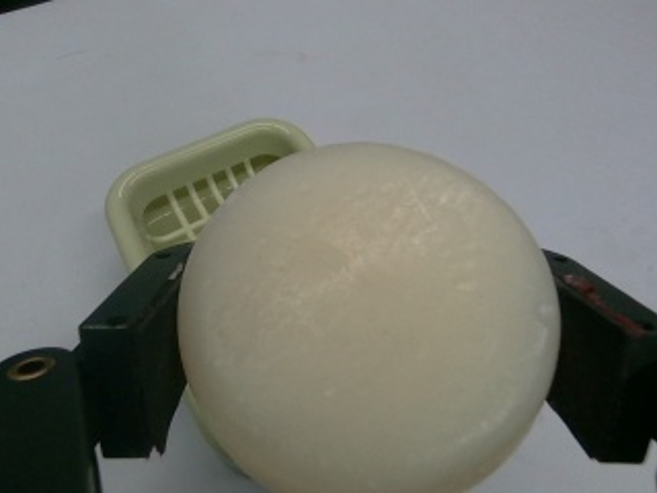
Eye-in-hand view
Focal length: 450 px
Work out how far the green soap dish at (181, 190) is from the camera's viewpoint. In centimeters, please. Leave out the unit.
18.0
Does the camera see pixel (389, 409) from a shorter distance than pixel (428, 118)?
Yes
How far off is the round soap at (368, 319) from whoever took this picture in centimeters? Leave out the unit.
6.5
